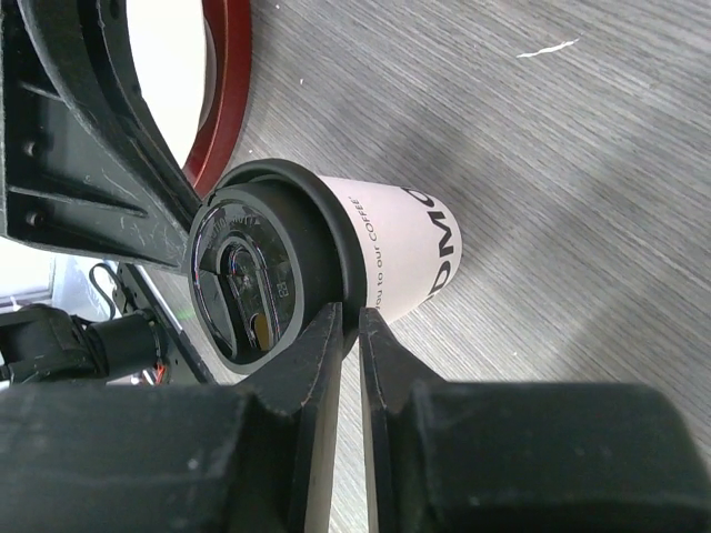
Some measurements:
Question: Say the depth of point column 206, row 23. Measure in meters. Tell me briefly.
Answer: From where the picture was taken, point column 206, row 23 is about 0.285 meters away.

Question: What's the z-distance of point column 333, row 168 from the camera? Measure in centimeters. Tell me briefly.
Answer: The estimated depth of point column 333, row 168 from the camera is 28.6 centimeters.

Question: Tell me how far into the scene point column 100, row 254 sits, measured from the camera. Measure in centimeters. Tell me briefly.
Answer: The estimated depth of point column 100, row 254 from the camera is 18.1 centimeters.

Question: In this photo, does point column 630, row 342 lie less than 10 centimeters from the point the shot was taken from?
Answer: No.

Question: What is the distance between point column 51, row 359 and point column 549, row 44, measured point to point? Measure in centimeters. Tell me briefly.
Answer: Measured in 3D, the distance from point column 51, row 359 to point column 549, row 44 is 42.8 centimeters.

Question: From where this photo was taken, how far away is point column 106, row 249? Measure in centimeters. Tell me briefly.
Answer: Measured from the camera, point column 106, row 249 is 18.3 centimeters away.

